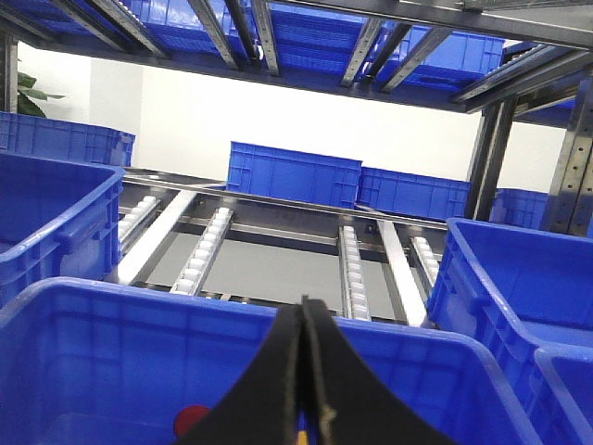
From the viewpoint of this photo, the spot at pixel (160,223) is 847 mm away.
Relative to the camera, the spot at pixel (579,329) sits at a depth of 752 mm.
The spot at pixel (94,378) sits 447 mm from the camera.
